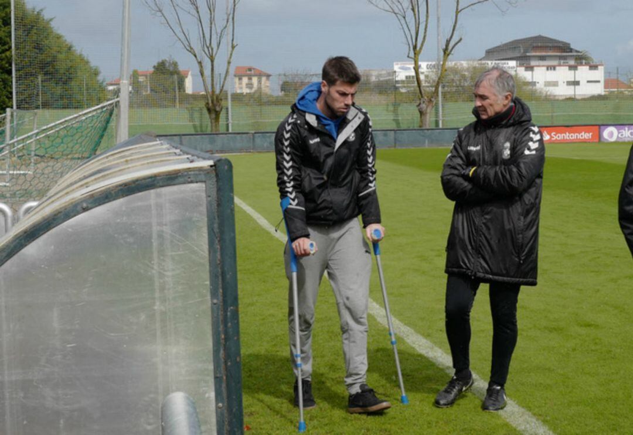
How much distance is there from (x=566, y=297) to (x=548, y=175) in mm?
13819

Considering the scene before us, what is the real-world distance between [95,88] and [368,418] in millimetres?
40875

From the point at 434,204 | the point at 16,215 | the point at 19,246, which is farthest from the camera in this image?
the point at 434,204

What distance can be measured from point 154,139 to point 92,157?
647 mm

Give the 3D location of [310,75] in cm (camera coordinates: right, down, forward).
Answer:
(-34, -794, 4778)

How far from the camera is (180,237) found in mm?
3010

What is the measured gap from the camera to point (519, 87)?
2186 inches

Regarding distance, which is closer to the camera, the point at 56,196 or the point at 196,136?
the point at 56,196

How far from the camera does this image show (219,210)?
3.03 metres

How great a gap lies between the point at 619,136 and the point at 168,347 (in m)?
40.2

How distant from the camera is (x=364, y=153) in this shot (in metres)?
5.27

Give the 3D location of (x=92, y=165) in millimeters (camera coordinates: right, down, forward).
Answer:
(-1409, -325, 5402)

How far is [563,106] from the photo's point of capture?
1934 inches

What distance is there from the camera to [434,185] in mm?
19875

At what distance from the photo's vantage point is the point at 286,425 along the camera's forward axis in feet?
16.4

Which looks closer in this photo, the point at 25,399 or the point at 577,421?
the point at 25,399

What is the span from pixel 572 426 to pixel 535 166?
59.2 inches

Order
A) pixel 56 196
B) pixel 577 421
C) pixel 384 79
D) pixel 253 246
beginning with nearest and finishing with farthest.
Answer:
1. pixel 56 196
2. pixel 577 421
3. pixel 253 246
4. pixel 384 79

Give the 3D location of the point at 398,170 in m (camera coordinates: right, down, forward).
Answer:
(2.37, -1.37, 24.69)

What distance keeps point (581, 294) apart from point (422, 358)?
2724 millimetres

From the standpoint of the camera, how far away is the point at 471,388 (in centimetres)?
562

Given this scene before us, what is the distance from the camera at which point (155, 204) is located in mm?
2945

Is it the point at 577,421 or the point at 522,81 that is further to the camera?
the point at 522,81
